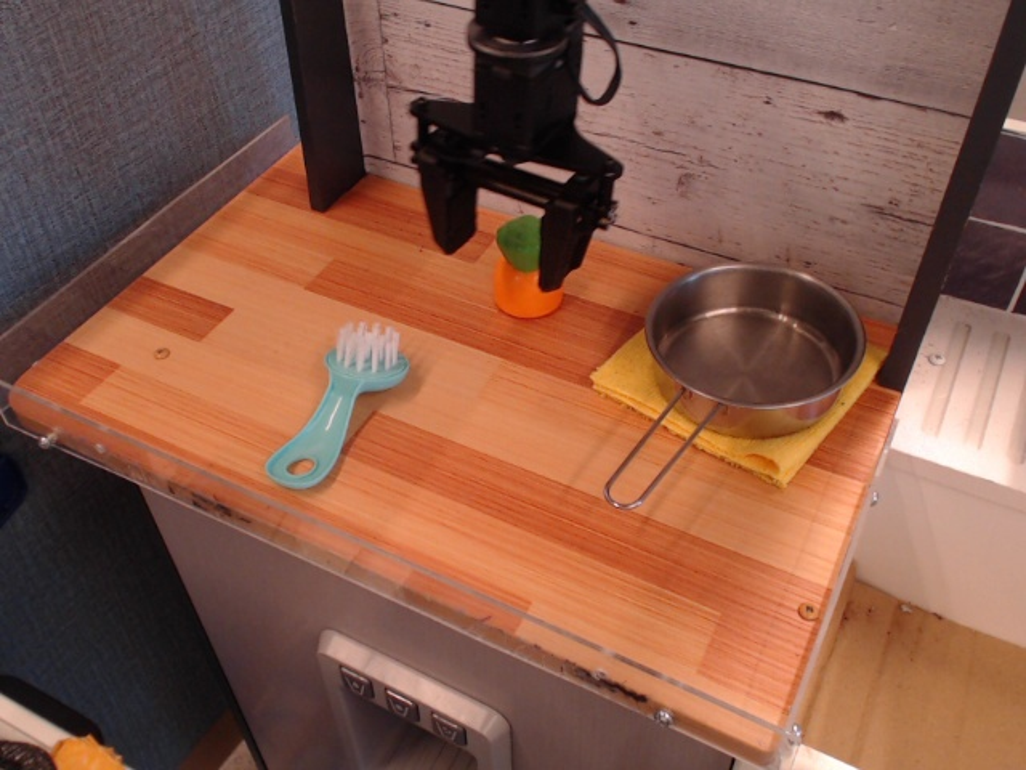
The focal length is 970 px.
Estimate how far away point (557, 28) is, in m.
0.383
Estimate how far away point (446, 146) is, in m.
0.431
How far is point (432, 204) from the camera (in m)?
0.443
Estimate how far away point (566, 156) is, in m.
0.406
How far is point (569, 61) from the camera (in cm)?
40.5
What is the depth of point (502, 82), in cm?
38.8
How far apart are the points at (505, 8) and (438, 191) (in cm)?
9.3
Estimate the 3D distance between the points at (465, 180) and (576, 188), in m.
0.057
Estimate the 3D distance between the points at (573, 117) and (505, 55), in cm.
6.6
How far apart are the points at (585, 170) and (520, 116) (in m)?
0.034
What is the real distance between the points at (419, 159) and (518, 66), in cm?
7.5
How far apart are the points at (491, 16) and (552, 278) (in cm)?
11.5
